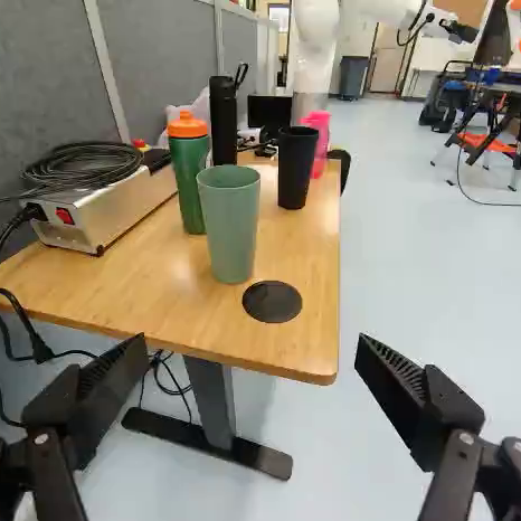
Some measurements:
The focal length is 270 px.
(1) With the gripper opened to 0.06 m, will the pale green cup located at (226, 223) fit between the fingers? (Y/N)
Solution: N.
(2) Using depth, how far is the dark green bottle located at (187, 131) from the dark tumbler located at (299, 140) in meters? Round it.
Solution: 0.23 m.
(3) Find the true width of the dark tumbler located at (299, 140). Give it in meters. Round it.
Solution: 0.07 m.
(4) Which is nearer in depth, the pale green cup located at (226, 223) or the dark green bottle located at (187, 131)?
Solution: The pale green cup.
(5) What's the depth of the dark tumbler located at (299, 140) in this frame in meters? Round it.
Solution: 0.54 m.
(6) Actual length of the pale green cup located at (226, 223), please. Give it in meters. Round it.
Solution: 0.18 m.
